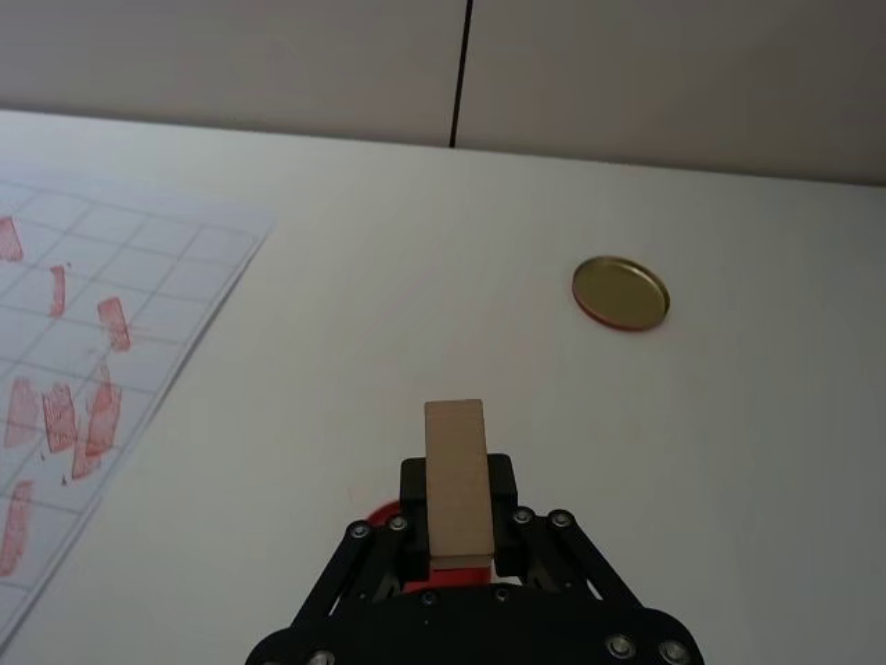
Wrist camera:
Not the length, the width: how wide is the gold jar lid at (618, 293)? Around 6.5 centimeters
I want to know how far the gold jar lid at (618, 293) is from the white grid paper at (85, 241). Around 35.2 centimeters
